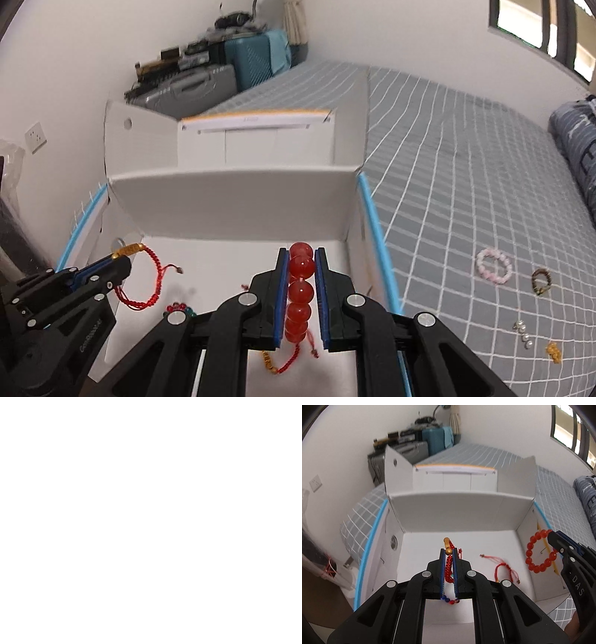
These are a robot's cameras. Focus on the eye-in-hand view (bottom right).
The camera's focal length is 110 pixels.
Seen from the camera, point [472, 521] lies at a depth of twenty-seven centimetres.
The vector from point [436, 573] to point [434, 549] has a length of nineteen centimetres.
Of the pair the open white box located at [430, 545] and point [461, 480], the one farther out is point [461, 480].
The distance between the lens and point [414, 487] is forty-one centimetres.
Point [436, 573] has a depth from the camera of eight centimetres.
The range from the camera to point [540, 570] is thirteen centimetres.
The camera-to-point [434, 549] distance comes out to twenty-six centimetres.
